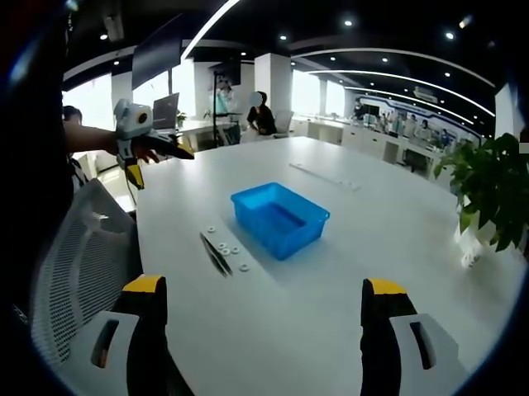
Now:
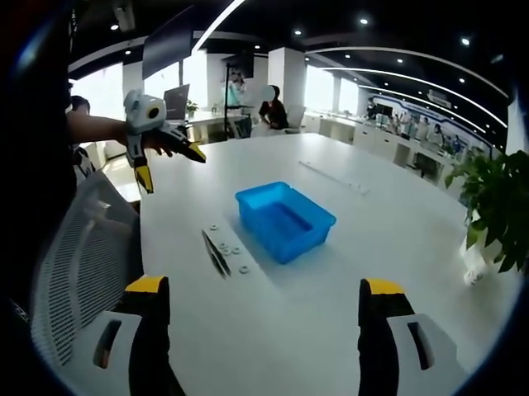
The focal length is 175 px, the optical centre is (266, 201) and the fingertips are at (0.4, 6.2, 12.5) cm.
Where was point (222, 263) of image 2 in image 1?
[222, 262]
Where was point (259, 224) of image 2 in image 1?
[256, 224]
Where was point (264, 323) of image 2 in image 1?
[267, 318]
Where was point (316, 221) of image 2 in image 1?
[310, 217]
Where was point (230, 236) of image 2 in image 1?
[228, 237]
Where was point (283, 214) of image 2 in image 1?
[278, 214]
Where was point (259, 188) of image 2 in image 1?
[253, 189]
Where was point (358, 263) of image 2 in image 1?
[354, 256]
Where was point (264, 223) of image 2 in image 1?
[260, 223]
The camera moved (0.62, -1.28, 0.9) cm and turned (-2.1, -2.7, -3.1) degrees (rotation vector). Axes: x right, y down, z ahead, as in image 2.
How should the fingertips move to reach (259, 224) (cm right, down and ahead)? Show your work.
In image 1: (256, 224)
Lens distortion: small
Corrected for the turn = (256, 224) rotated by (2.1, 2.7, 3.1) degrees = (263, 217)
Disparity in y = 217 - 224 = -7 px, too small to triangulate
Estimated depth ~ 29.2 cm
Right of the camera = (x - centre x) * depth / focal length = (259 - 266) * 29.2 / 175 = -1.2 cm
Down from the camera = (y - centre y) * depth / focal length = (224 - 201) * 29.2 / 175 = 3.8 cm
Offset = (right, down, depth) - fingertips = (-1.2, 3.8, 29.2) - (0.4, 6.2, 12.5) = (-1.6, -2.4, 16.7) cm
If I closed now, would that point be between the fingertips? no
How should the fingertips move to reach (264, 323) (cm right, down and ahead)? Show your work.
In image 1: (267, 318)
Lens distortion: too large to triangulate
Estimated depth ~ 18.2 cm
Right of the camera ~ -0.3 cm
Down from the camera ~ 15.5 cm
Offset = (right, down, depth) - fingertips = (-0.3, 15.5, 18.2) - (0.4, 6.2, 12.5) = (-0.7, 9.3, 5.7) cm
If I closed now, would that point be between the fingertips? no
